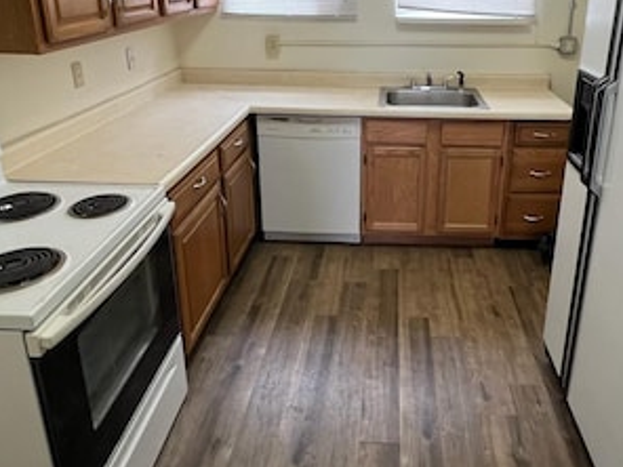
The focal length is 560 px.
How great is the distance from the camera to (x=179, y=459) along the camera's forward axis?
2069mm

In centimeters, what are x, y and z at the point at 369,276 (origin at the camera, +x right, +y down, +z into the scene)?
(33, 21, 305)

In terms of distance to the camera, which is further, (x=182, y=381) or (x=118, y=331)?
(x=182, y=381)

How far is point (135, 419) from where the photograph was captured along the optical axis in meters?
1.84

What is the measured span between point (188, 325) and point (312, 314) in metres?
0.63

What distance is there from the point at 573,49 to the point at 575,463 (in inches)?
93.0

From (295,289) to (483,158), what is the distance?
48.4 inches

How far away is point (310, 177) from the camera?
316cm

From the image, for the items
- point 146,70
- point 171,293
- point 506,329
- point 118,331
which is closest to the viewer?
point 118,331

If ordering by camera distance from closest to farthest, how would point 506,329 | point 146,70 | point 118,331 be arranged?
point 118,331 → point 506,329 → point 146,70

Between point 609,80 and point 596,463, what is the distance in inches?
47.6

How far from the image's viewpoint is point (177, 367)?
85.3 inches

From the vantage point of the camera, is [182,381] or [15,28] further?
[182,381]

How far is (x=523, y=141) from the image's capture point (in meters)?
2.88

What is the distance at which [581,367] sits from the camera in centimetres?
191

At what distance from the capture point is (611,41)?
157 cm

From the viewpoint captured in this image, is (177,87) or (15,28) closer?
(15,28)

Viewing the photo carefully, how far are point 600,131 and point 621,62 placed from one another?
0.74ft

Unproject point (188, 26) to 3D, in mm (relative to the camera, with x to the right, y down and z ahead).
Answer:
(-767, -1327, 3452)

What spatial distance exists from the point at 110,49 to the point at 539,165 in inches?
91.5

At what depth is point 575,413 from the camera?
1.99m

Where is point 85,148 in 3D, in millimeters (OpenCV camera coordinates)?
(-935, -377, 2411)

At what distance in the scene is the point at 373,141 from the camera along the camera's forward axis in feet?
9.86
